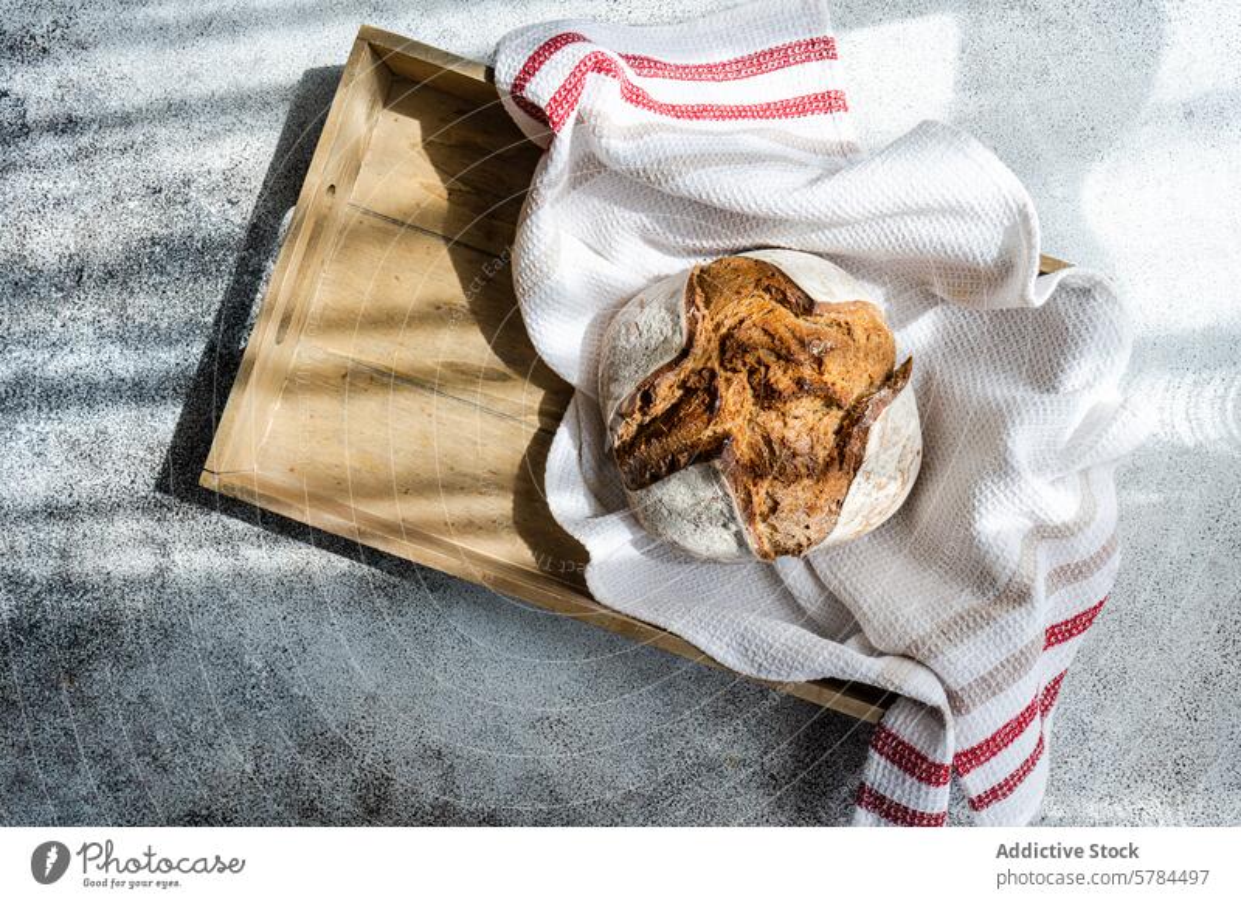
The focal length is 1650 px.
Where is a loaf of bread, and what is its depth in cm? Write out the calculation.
Location: (757, 408)
Endpoints: (608, 331), (912, 483)
Size in pixels = √((912 − 608)² + (483 − 331)²) = 340 px
Physical size ≈ 22.0 cm
Depth = focal length × physical size / size in pixels = 1650 × 22.0 / 340 = 106.8 cm
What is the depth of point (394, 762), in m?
1.223
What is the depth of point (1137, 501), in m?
1.208
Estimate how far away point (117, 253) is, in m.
1.243
